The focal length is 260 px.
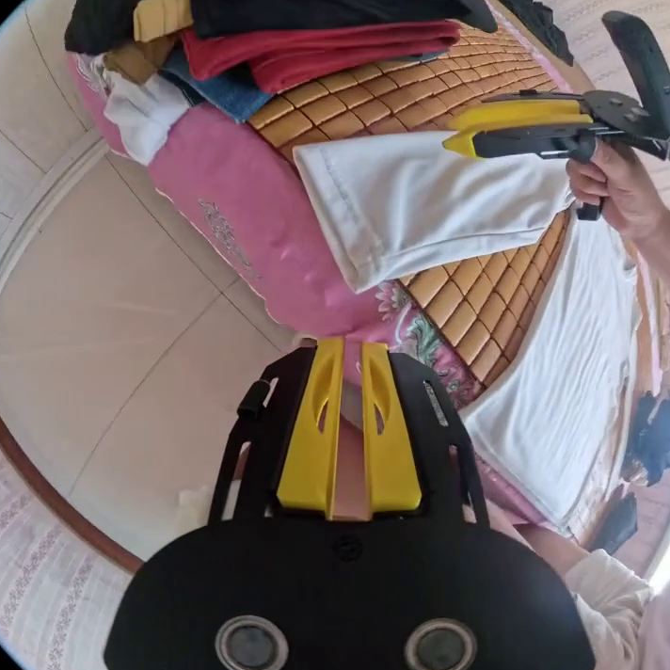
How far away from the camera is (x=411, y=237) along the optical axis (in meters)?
0.176

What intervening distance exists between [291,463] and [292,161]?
183 mm

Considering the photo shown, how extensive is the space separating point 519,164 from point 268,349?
1.988 ft

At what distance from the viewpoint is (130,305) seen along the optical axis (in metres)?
0.533

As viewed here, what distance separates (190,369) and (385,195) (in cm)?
59.0

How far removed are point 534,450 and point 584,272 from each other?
26.8cm

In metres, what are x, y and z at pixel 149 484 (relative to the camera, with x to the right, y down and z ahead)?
(-0.510, 0.392, 0.547)

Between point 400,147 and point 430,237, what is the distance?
0.256 ft

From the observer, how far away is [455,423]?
7.6cm

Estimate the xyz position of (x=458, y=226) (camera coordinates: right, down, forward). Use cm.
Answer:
(9.9, -8.9, 18.9)

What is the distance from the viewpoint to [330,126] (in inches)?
6.59

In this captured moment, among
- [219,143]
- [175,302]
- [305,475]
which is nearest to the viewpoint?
[305,475]

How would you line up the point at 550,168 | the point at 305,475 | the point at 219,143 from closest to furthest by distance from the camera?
the point at 305,475 → the point at 219,143 → the point at 550,168

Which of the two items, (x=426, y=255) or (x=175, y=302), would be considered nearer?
(x=426, y=255)

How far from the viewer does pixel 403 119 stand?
0.607 feet

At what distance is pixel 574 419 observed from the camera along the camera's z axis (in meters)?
0.278

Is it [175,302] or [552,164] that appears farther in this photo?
[175,302]

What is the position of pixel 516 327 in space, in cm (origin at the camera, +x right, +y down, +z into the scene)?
(17.6, -0.8, 22.0)

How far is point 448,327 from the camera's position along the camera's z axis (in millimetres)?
197

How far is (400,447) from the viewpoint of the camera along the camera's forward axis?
0.071 metres

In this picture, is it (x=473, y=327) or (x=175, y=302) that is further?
(x=175, y=302)

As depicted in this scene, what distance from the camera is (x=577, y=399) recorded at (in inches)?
10.91

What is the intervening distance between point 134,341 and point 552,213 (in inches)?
32.62
